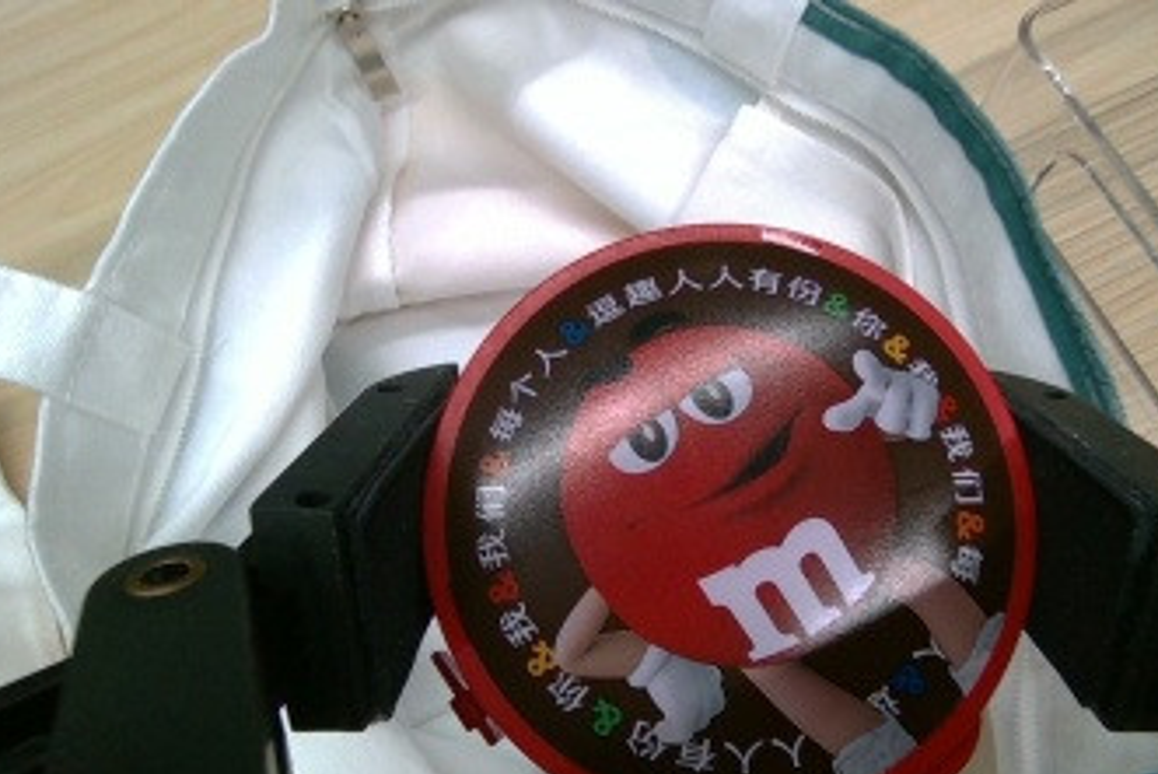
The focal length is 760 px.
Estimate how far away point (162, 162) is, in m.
0.173
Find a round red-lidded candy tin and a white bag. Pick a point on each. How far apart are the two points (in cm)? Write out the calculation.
Round red-lidded candy tin: at (729, 516), depth: about 6.9 cm
White bag: at (425, 145), depth: about 26.2 cm
Gap in the image plane: about 13.7 cm
Depth gap = 26.2 - 6.9 = 19.3 cm
Straight-line distance = sqrt(gap in the image plane^2 + depth gap^2) = sqrt(13.7^2 + 19.3^2) = 23.7 cm
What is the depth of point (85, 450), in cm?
17.2
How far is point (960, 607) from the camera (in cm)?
6.9
